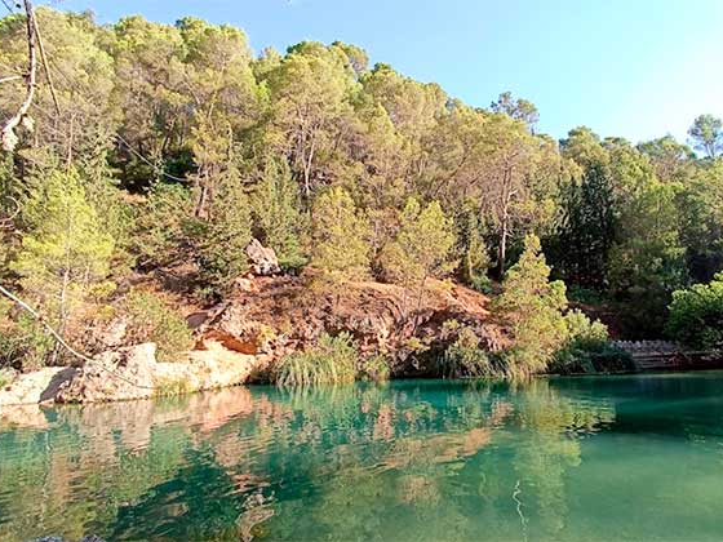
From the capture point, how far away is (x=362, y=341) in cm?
2211

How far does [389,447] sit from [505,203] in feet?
78.4

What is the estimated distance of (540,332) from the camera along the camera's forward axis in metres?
20.7

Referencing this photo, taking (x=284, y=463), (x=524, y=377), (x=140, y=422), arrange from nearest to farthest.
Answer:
1. (x=284, y=463)
2. (x=140, y=422)
3. (x=524, y=377)

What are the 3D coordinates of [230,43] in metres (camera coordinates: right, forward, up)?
(-7.36, 31.34, 12.79)

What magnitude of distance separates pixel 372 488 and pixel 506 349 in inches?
585

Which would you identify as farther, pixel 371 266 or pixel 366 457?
pixel 371 266

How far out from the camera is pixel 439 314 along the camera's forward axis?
23078 mm

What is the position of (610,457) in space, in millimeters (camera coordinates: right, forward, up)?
(3516, 7980, -2641)

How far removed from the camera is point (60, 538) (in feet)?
15.7

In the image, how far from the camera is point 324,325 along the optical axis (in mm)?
22294

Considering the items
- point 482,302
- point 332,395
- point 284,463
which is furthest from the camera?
point 482,302

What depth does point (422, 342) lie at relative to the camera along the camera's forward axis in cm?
2168

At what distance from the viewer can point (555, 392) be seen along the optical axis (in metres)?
15.6

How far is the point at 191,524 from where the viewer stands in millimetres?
5664

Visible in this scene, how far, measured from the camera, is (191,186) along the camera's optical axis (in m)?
30.0

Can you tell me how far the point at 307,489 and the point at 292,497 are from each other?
1.12 feet

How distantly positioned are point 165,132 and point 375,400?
82.2 feet

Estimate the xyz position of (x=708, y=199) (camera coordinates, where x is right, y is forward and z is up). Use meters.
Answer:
(17.41, 28.39, 3.60)

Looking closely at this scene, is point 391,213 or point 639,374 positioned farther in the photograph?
point 391,213

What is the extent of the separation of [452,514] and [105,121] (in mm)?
28149

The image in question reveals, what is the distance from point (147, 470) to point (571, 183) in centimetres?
3175

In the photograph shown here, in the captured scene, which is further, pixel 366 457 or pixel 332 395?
pixel 332 395
